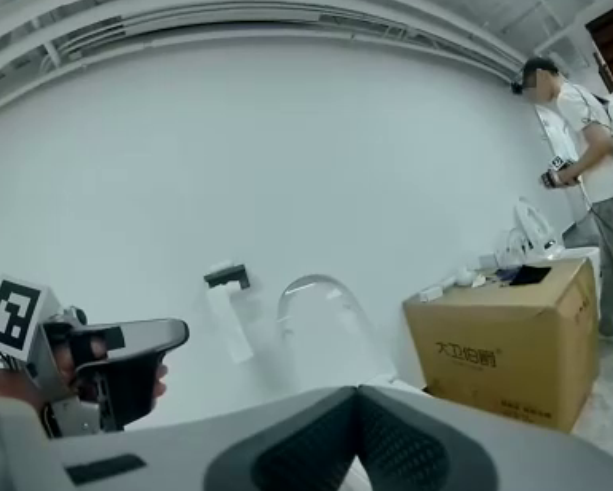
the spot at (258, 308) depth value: 1.07 m
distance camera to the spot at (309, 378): 0.81 m
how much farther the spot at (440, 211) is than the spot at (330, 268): 0.25 m
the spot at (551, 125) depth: 2.47 m
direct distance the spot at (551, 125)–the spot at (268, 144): 4.47 m
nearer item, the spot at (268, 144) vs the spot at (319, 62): The spot at (268, 144)
